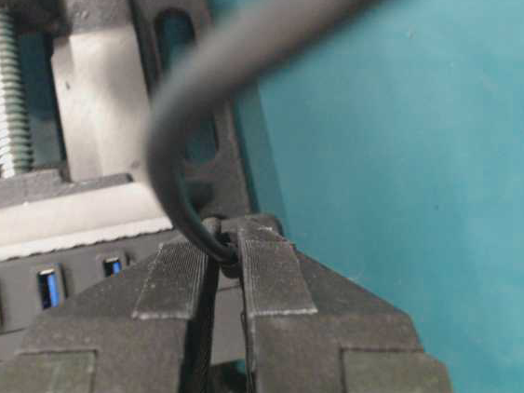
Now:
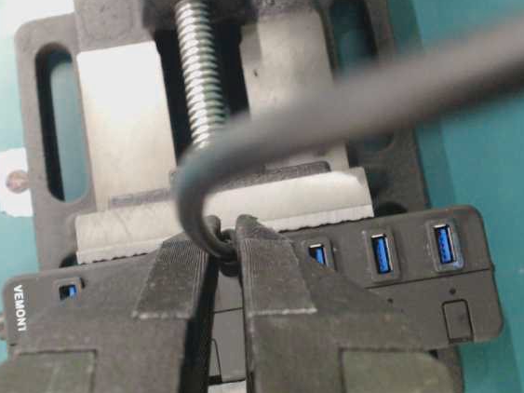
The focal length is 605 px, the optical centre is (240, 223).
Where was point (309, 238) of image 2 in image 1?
[104, 253]
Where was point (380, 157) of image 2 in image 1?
[204, 170]
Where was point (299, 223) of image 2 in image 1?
[96, 237]
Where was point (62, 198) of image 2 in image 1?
out of view
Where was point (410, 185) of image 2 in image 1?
[234, 198]
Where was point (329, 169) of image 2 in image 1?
[132, 181]
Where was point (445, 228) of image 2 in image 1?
hidden
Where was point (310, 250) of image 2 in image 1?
[105, 264]
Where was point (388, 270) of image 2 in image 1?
hidden
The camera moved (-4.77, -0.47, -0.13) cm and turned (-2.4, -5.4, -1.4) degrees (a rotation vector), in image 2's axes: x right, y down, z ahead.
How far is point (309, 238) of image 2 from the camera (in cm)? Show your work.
Same point in image 1: (104, 253)
Lens distortion: small
Without the rotation = (104, 253) rotated by (2.4, 5.4, 1.4) degrees = (163, 225)
Parallax in x = 163 - 309 = -146 px
Pixels from centre = 163 - 240 = -77 px
Depth = (focal length * move right - pixels from centre * move ahead) / parallax = (605 * (-4.77) - (-77) * (-0.13)) / (-146) = (-2885.85 - 10.01) / (-146) = -2895.86 / (-146) = 19.8 cm
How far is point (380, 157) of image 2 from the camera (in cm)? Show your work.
Same point in image 1: (204, 170)
Lens distortion: small
Without the rotation = (204, 170) rotated by (2.4, 5.4, 1.4) degrees = (263, 144)
Parallax in x = 263 - 380 = -117 px
Pixels from centre = 263 - 240 = 23 px
Depth = (focal length * move right - pixels from centre * move ahead) / parallax = (605 * (-4.77) - 23 * (-0.13)) / (-117) = (-2885.85 - (-2.99)) / (-117) = -2882.86 / (-117) = 24.6 cm
